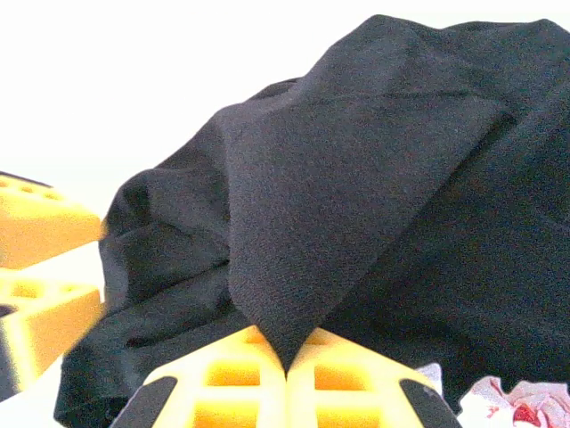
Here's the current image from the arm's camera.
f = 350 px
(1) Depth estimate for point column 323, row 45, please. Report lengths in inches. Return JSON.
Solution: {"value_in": 11.2}
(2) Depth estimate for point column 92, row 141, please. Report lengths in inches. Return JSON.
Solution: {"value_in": 15.5}
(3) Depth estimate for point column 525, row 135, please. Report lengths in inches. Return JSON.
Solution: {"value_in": 5.8}
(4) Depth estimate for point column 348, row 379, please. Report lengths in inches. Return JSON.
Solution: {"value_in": 2.8}
